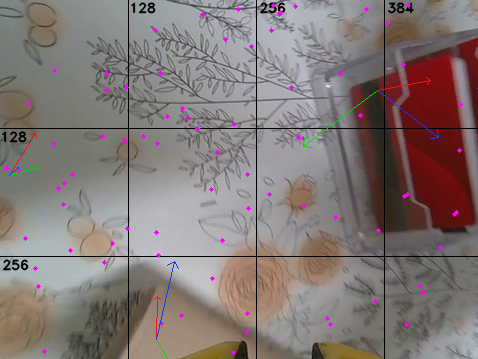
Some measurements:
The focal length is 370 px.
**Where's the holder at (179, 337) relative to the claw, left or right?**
Left

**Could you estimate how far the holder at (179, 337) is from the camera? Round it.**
About 16 centimetres

